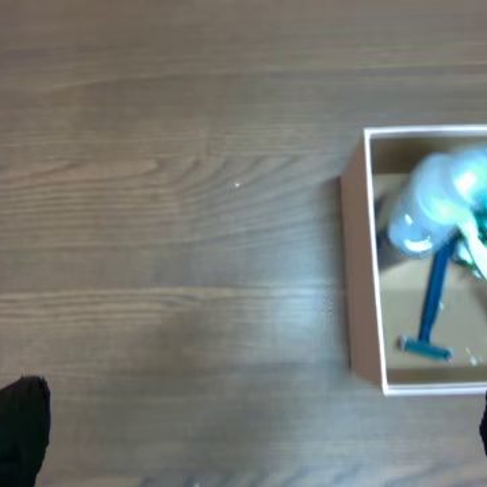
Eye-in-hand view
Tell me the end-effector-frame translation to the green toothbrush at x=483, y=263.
Right by 7.2 inches; down by 4.2 inches; forward by 10.3 inches
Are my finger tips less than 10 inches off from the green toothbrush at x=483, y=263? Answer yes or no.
No
